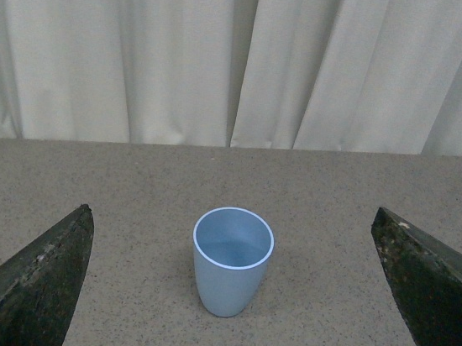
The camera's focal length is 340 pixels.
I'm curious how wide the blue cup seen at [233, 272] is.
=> It's about 2.8in across.
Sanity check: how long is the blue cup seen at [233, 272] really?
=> I'd guess 4.6in.
